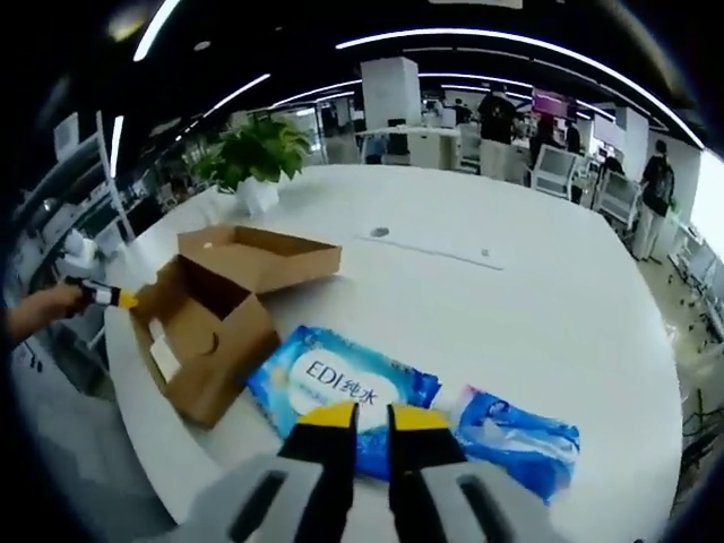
Please verify whether the lens is less than 20 in from the soft blue wipes pack at (339, 389).
1. No
2. Yes
-> 2
Guess how far the surface at (432, 380) is from the lens.
1. 7.9 in
2. 13.5 in
3. 4.7 in
4. 23.0 in
-> 1
Report the depth value at the surface at (441, 139).
1. 11.9 in
2. 24.1 in
3. 98.3 in
4. 48.6 in
-> 3
Estimate depth: the surface at (462, 143).
1. 205.0 in
2. 94.7 in
-> 2
Are the camera and the surface at (497, 119) separated by more than 31 in?
1. No
2. Yes
-> 2
How far is the surface at (460, 210) from the soft blue wipes pack at (339, 389)?
1. 33.1 in
2. 19.9 in
3. 91.5 in
4. 55.0 in
-> 2
What's the distance from my viewpoint to the surface at (460, 210)?
1. 21.2 in
2. 44.6 in
-> 1
